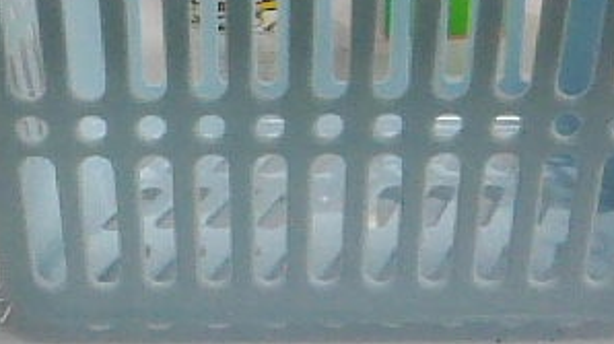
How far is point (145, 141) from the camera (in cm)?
32.8
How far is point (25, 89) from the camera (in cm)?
32.0
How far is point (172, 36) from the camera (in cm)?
31.1
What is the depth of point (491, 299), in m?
0.357
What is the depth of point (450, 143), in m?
0.327
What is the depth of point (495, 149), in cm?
32.8
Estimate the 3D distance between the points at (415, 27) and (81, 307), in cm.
15.4
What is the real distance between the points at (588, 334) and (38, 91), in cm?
21.6
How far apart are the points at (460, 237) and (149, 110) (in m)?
0.114
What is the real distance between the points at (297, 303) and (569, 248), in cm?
9.6
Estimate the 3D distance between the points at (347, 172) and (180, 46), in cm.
6.9
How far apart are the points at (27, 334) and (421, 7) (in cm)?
19.1
